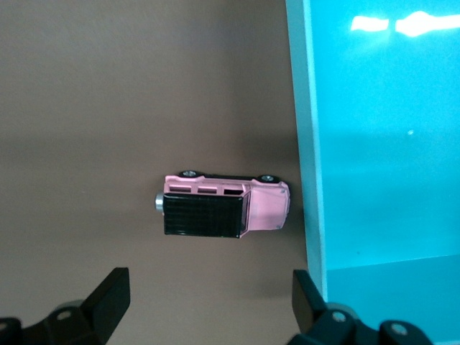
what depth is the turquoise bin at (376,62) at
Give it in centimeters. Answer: 25.6cm
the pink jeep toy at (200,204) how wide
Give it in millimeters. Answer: 60mm
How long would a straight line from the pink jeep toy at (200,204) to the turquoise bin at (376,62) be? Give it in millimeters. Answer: 209mm
